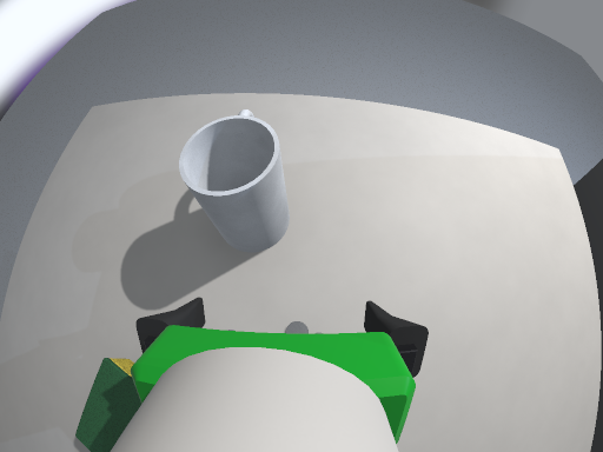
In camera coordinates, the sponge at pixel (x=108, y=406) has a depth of 15 centimeters.
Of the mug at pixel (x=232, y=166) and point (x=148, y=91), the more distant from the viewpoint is point (x=148, y=91).
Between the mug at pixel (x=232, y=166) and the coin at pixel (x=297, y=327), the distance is 14 centimeters.
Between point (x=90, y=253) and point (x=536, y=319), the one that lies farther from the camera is point (x=90, y=253).
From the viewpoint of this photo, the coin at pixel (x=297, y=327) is 21 centimeters away.
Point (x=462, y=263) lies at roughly 23 centimeters from the camera.
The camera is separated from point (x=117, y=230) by 26 centimeters.
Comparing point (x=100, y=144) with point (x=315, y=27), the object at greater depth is point (x=315, y=27).
